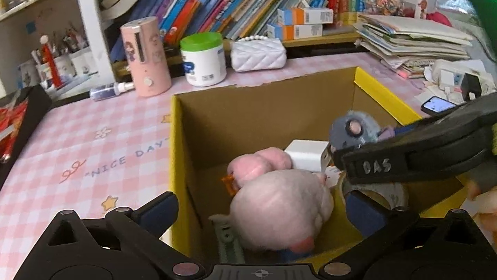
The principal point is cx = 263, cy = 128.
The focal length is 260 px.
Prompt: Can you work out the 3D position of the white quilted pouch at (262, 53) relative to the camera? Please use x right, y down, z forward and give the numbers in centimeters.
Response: -0.1, -17.5, 57.0

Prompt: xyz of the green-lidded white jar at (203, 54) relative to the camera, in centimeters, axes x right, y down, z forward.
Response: -12.3, -15.6, 50.7

